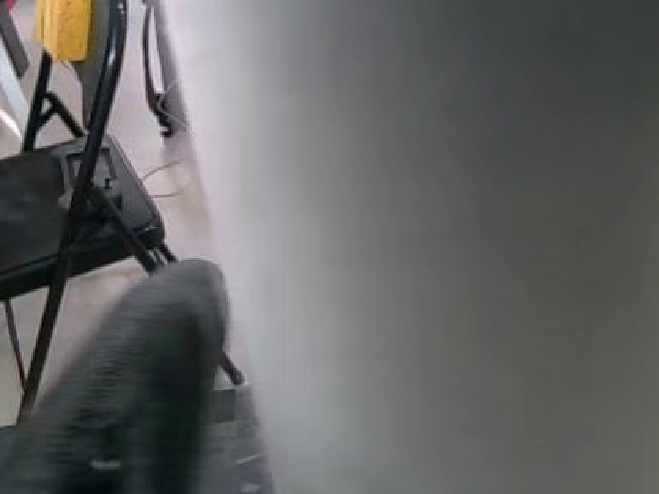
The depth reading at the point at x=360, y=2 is 1.8 inches.
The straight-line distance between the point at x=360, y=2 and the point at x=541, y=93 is 0.6 inches.
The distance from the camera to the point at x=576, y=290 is 2.2 inches.
